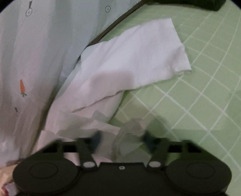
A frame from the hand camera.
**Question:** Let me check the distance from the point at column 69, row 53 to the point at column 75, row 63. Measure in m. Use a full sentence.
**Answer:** The point at column 69, row 53 and the point at column 75, row 63 are 0.049 m apart.

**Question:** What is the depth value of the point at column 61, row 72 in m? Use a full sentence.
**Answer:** The camera is separated from the point at column 61, row 72 by 0.351 m.

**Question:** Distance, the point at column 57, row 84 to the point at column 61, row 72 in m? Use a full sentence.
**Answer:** The segment joining the point at column 57, row 84 and the point at column 61, row 72 has a length of 0.049 m.

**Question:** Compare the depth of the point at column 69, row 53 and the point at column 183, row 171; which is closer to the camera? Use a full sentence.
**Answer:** From the camera's viewpoint, the closer of the point at column 69, row 53 and the point at column 183, row 171 is the point at column 183, row 171.

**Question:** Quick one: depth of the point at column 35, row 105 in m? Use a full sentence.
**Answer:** The distance from the camera to the point at column 35, row 105 is 0.353 m.

